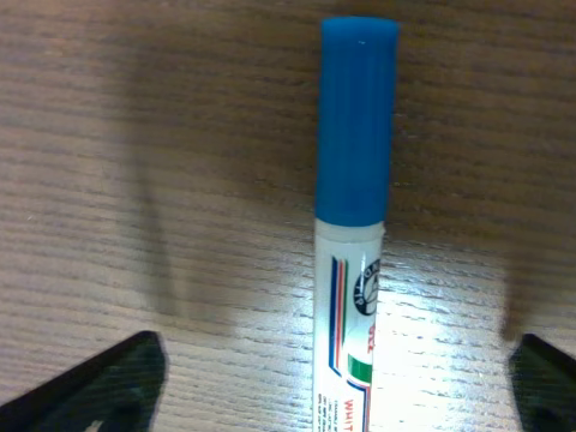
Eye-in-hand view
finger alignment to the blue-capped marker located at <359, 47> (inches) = 0.2 right, then 2.7 up
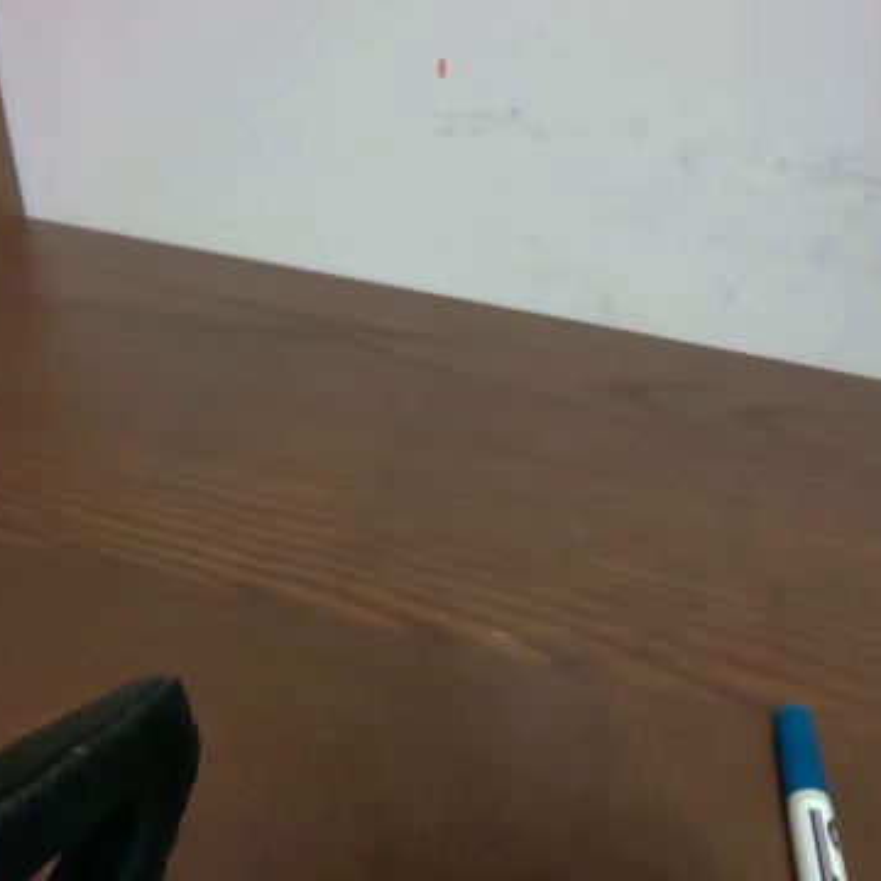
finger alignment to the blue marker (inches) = 3.3 right, then 6.0 down
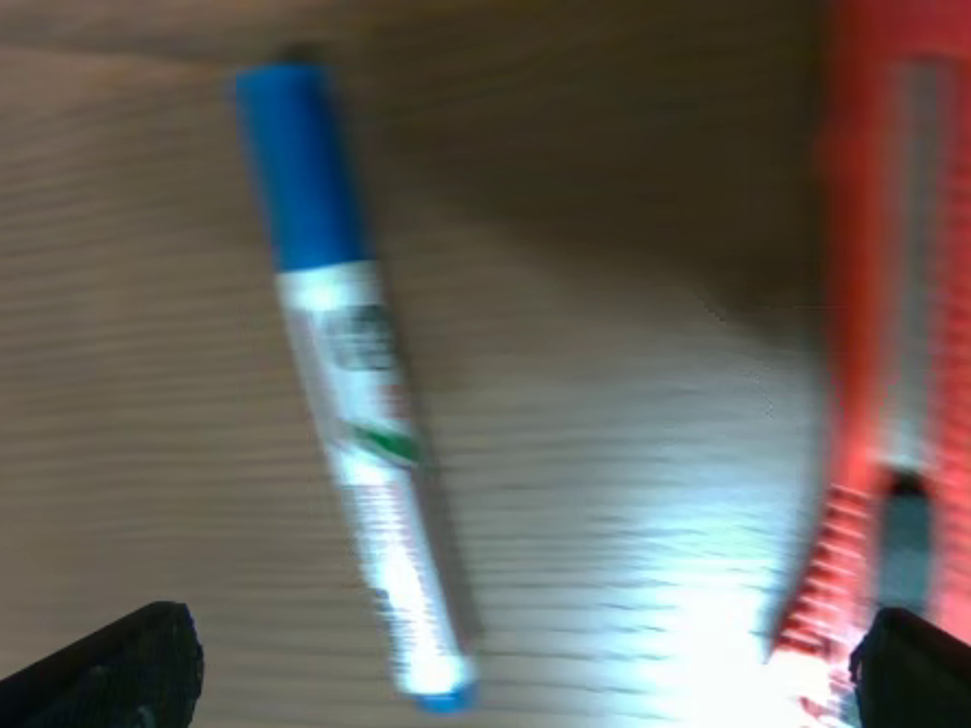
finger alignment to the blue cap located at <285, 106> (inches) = 1.7 left, then 2.5 up
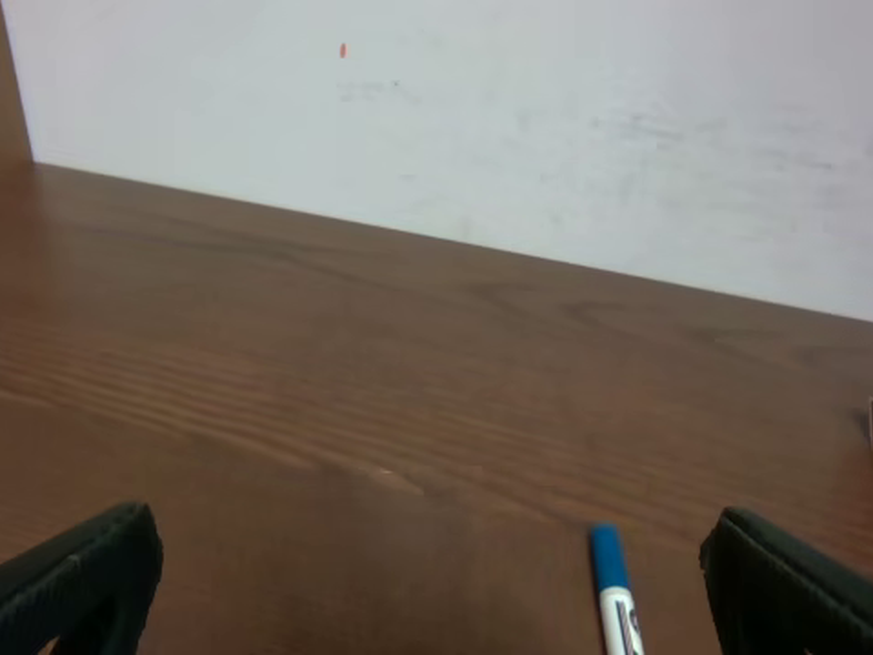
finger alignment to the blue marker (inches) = 3.3 right, then 6.1 down
